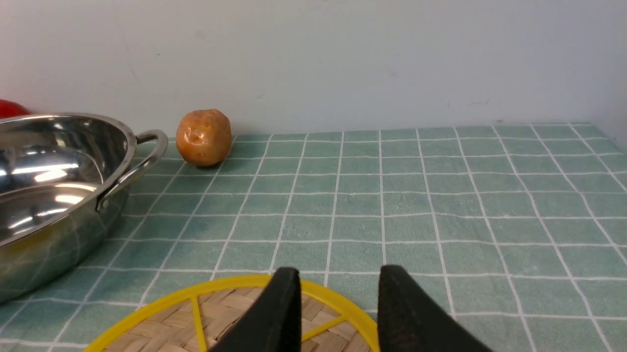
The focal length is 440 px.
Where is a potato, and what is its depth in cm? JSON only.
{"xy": [204, 137], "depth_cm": 47.6}
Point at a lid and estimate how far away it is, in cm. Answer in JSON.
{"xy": [196, 318], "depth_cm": 29.4}
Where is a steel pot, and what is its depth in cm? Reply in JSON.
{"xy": [59, 195], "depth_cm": 46.7}
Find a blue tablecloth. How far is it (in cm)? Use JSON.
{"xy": [441, 205], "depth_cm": 40.2}
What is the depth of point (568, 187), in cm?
40.7
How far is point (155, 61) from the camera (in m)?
0.520
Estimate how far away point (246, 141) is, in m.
0.564
